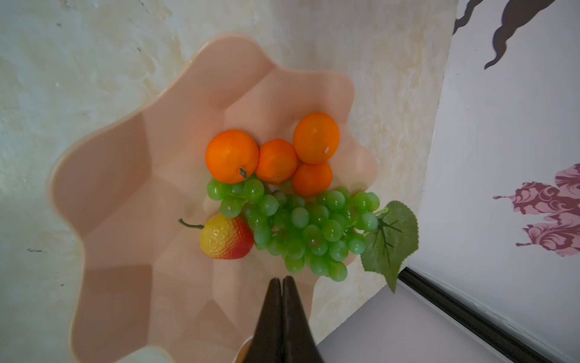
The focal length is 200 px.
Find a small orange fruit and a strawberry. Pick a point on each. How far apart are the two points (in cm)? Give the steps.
Small orange fruit: pixel (317, 132), depth ~ 17.3 cm
Strawberry: pixel (226, 236), depth ~ 17.8 cm
Gap in the image plane ~ 11.5 cm
Depth gap = 17.8 - 17.3 = 0.5 cm
Distance = sqrt(gap in the image plane**2 + depth gap**2) = sqrt(11.5**2 + 0.5**2) = 11.5 cm
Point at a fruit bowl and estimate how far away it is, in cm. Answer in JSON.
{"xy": [168, 298], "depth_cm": 16.4}
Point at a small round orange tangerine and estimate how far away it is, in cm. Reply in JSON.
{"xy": [278, 158], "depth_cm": 18.2}
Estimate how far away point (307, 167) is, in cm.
19.5
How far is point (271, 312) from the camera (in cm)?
7.4
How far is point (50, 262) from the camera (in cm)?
14.5
